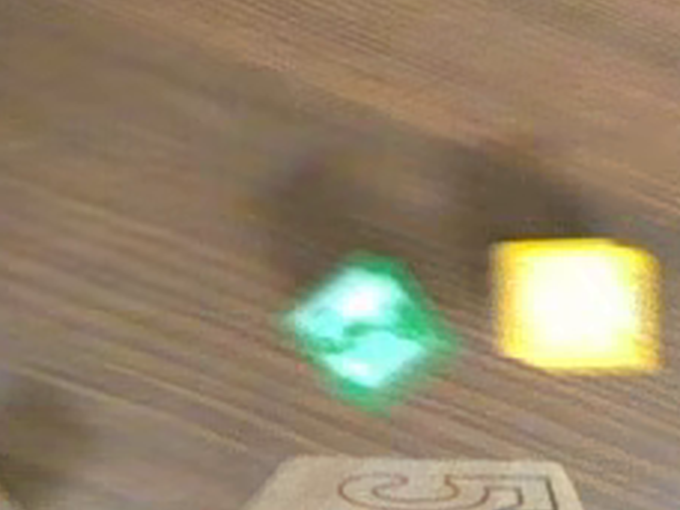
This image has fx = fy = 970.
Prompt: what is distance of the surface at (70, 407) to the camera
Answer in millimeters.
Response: 288 mm.

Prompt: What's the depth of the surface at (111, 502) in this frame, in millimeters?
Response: 287 mm.

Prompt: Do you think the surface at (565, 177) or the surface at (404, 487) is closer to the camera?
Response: The surface at (404, 487).

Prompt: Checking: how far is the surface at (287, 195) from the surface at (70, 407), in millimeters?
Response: 89 mm.

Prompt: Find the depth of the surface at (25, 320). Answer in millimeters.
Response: 290 mm.

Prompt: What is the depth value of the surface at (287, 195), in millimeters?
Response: 286 mm.

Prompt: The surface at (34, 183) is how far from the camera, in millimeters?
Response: 291 mm.

